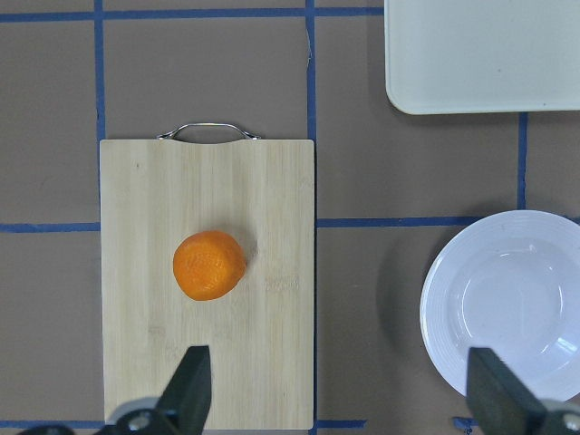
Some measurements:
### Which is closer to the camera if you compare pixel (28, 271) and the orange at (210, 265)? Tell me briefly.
The orange at (210, 265) is closer to the camera.

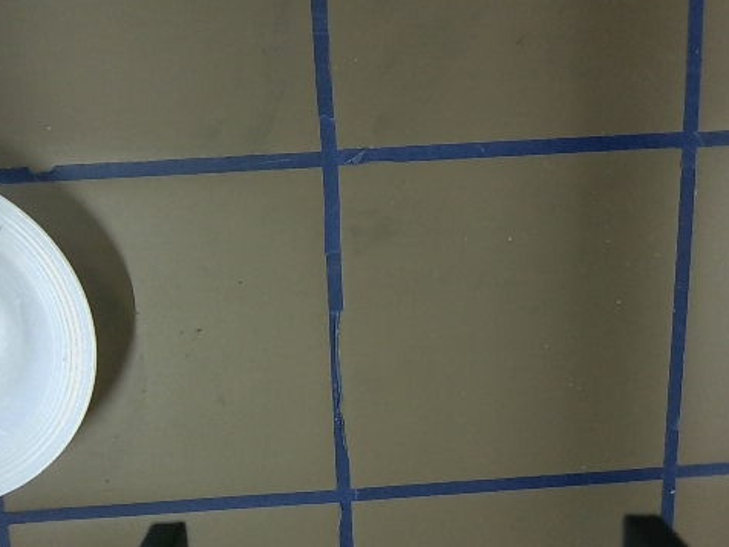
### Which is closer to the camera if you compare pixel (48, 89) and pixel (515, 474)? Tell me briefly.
Pixel (48, 89) is closer to the camera.

